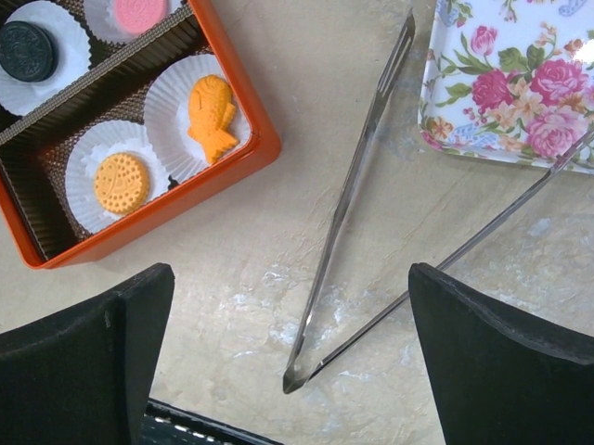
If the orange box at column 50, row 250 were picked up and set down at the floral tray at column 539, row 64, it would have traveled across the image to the right.
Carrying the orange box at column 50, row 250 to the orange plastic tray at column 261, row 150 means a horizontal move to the right in the frame.
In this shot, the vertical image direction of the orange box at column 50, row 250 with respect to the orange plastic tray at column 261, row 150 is down.
